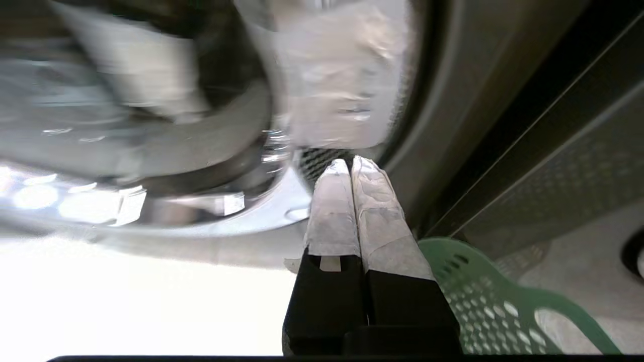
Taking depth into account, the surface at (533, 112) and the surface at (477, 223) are 16.6 cm apart.
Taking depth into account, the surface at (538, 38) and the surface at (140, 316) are 79.0 cm apart.
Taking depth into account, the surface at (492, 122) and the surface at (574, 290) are 28.9 cm apart.
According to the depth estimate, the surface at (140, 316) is 66.9 cm from the camera.
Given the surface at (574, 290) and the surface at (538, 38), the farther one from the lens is the surface at (574, 290).
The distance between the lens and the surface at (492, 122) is 22.7 cm.
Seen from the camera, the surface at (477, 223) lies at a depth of 34.5 cm.
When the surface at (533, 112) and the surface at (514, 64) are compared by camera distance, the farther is the surface at (533, 112).
